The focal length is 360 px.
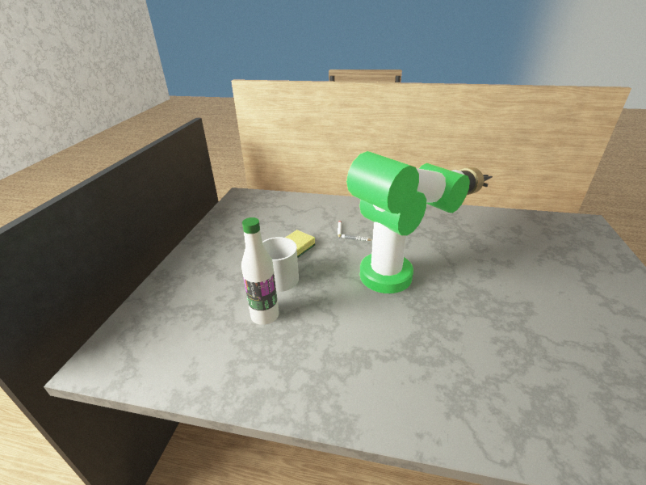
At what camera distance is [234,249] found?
3.195 ft

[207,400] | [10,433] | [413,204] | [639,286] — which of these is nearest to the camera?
[207,400]

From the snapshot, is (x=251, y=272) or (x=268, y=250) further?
(x=268, y=250)

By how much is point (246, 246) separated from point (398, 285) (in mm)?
352

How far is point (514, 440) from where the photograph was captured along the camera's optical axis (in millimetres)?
543

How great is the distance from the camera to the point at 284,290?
82.9 centimetres

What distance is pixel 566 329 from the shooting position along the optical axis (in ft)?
2.362

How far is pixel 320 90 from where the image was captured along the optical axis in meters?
1.195

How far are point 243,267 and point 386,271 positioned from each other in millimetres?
322

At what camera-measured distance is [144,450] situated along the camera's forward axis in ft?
3.479

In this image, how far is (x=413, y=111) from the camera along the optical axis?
3.849 ft

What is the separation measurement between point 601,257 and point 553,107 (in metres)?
0.477

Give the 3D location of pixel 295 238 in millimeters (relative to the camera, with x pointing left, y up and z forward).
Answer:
(73, 12, 966)

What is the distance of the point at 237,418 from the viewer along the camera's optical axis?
0.580 meters

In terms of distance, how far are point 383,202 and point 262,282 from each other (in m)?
0.272

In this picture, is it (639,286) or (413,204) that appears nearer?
(413,204)

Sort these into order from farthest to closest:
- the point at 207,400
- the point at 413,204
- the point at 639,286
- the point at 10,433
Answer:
the point at 10,433 > the point at 639,286 > the point at 413,204 > the point at 207,400

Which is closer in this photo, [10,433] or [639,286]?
[639,286]

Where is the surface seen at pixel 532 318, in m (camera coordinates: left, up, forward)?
(-0.435, -0.157, 0.747)

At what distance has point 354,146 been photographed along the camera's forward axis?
1.278 meters

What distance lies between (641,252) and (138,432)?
99.44 inches

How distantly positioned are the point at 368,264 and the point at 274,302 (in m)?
0.246

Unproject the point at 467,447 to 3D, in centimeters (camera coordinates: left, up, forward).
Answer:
(-21.6, -30.5, 53.6)
